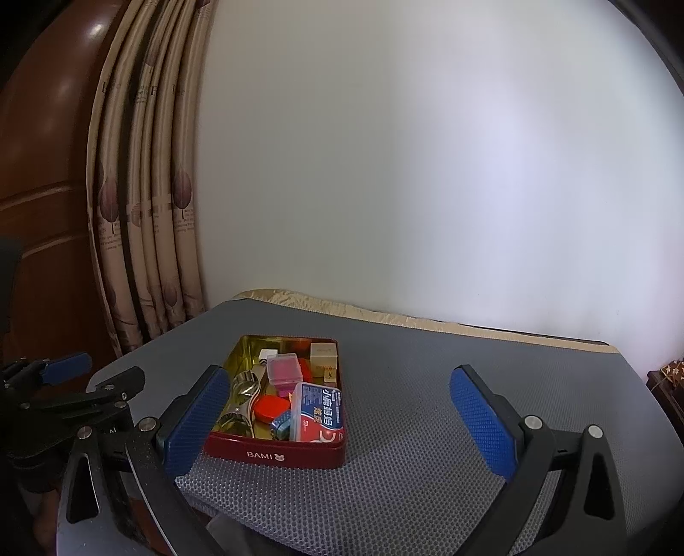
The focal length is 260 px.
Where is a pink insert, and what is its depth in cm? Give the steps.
Position in the image: (284, 368)
Opposite edges: (268, 379), (302, 370)
Apparent span = √((302 - 268)² + (379 - 370)²) = 35 px
Actual span ≈ 5.2 cm
Distance from the camera = focal length × actual span / apparent span = 260 × 5.2 / 35 = 38.6 cm
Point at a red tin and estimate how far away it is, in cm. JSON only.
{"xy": [273, 453], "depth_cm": 24.1}
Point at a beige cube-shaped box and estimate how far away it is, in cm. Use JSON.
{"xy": [323, 356], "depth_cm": 41.7}
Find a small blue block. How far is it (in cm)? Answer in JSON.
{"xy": [281, 422], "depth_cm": 28.6}
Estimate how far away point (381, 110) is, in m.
0.56
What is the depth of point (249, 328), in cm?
53.3
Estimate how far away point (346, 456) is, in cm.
28.4
